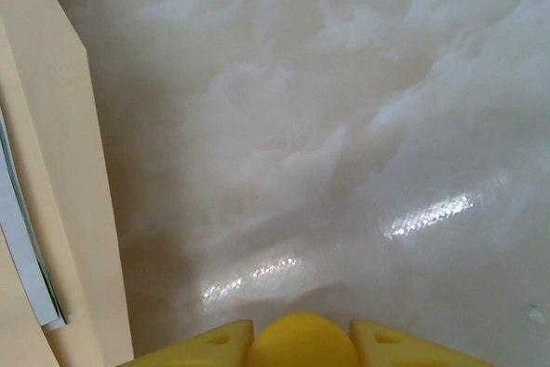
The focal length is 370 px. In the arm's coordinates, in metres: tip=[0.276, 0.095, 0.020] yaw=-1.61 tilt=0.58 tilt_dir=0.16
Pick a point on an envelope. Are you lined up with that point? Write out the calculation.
Envelope: pixel (20, 253)
Going straight down, the gripper lands at: (300, 339)
Offset right in the picture ≈ -0.090 m
Offset up in the picture ≈ 0.021 m
Picture right, in the arm's axes = (cos(yaw), sin(yaw)) = (cos(-1.61), sin(-1.61)) = (-0.039, -0.999)
Picture up, in the arm's axes = (-sin(yaw), cos(yaw)) = (0.999, -0.039)
Move = offset right · picture right + offset up · picture up = -0.090 · (-0.039, -0.999) + 0.021 · (0.999, -0.039) = (0.024, 0.089) m
Target = tip + move = (0.276, 0.095) + (0.024, 0.089) = (0.300, 0.184) m
Length of the move = √(0.024² + 0.089²) = 0.092 m
Lined up (within 0.02 m)? 0.092 ≥ 0.02, so no
